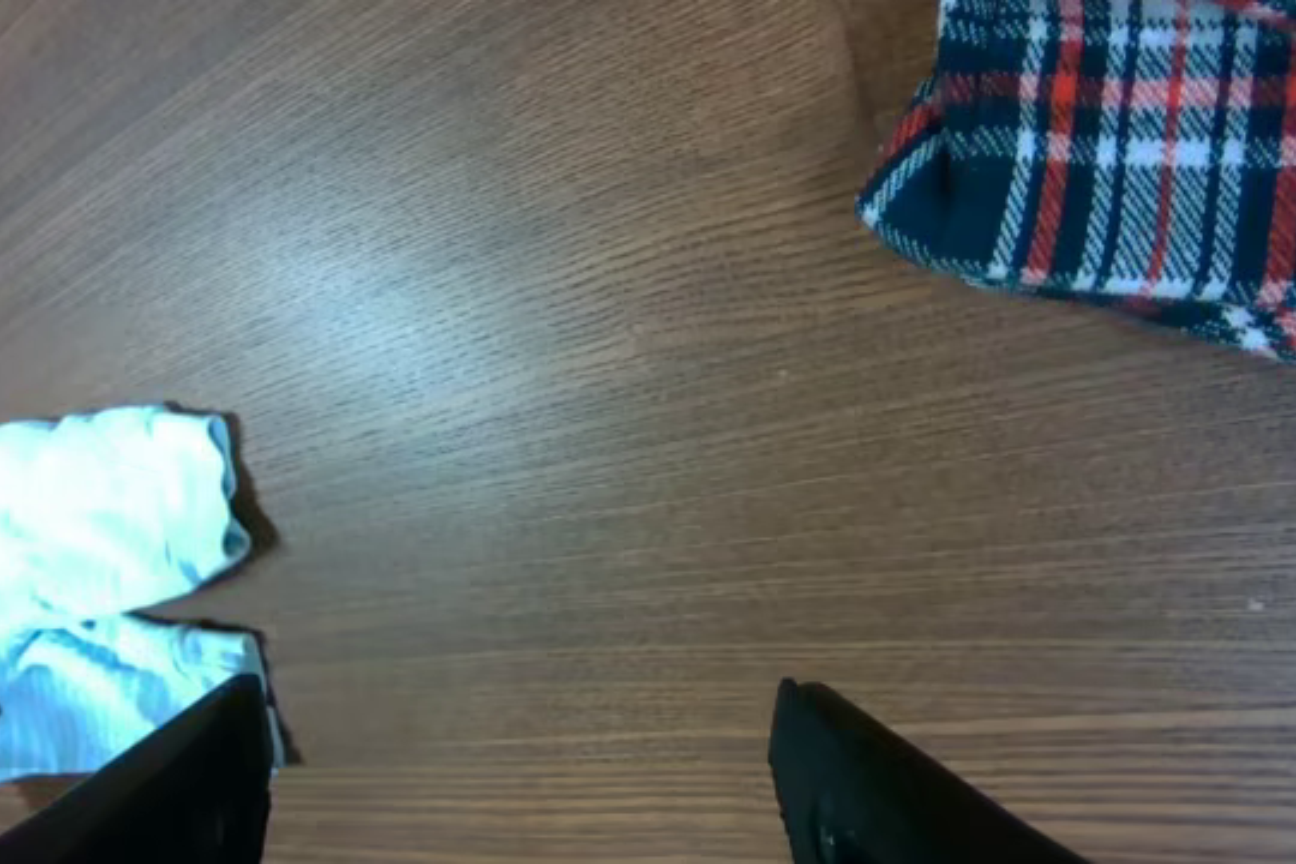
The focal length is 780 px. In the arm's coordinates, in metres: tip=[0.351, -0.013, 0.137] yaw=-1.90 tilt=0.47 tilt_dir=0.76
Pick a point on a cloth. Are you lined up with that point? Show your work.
Cloth: at (58, 524)
Spot straight below the gripper: (752, 451)
Gap right in the picture ≈ -0.329 m
Gap up in the picture ≈ -0.074 m
Picture right, in the arm's axes = (cos(yaw), sin(yaw)) = (cos(-1.90), sin(-1.90)) = (-0.323, -0.946)
Picture up, in the arm's axes = (-sin(yaw), cos(yaw)) = (0.946, -0.323)
Move = gap right · picture right + gap up · picture up = -0.329 · (-0.323, -0.946) + (-0.074) · (0.946, -0.323) = (0.036, 0.335) m
Goal = tip + move = (0.351, -0.013) + (0.036, 0.335) = (0.387, 0.322) m
Distance to move = √(0.036² + 0.335²) = 0.337 m
Lined up (within 0.02 m)? 0.337 ≥ 0.02, so no
